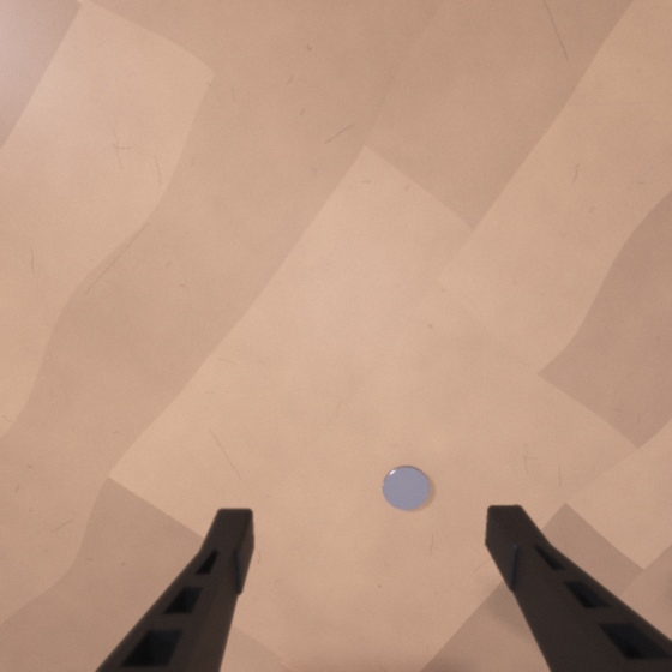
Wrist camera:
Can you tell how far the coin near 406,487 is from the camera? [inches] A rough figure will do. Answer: roughly 7 inches
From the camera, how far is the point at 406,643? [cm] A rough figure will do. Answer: roughly 19 centimeters
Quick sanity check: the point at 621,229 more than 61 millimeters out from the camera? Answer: yep
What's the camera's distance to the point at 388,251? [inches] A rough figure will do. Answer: roughly 6 inches
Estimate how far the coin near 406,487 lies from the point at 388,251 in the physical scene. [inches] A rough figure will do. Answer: roughly 4 inches
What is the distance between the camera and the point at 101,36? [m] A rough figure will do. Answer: roughly 0.14 meters
